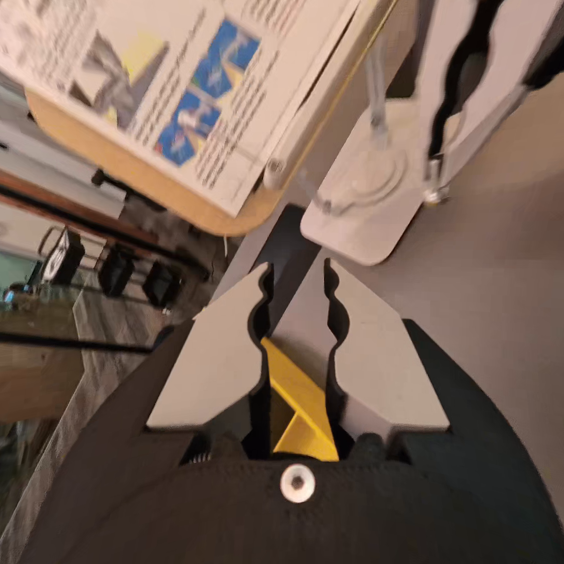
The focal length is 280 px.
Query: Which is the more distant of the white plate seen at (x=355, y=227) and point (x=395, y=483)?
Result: That would be the white plate seen at (x=355, y=227).
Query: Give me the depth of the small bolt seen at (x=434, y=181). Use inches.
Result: Estimated at 7.6in.
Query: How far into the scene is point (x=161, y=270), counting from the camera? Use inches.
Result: About 82.9in from the camera.
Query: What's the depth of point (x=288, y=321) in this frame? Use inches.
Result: Roughly 16.0in.
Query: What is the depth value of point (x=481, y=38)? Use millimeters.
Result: About 157mm.
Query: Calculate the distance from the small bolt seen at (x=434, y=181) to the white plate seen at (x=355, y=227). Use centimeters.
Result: roughly 17.8cm
